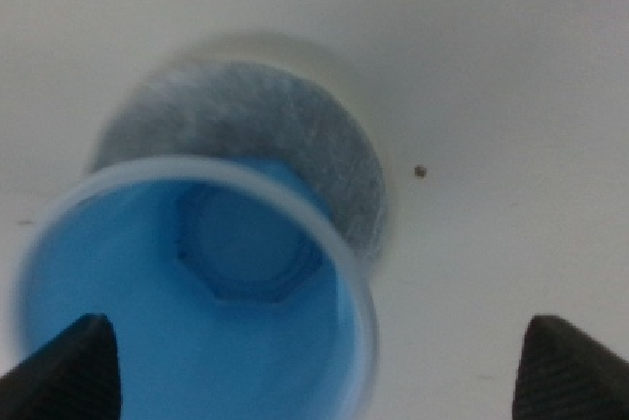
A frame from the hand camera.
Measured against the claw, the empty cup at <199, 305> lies left.
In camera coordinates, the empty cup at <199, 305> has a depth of 19.8 centimeters.
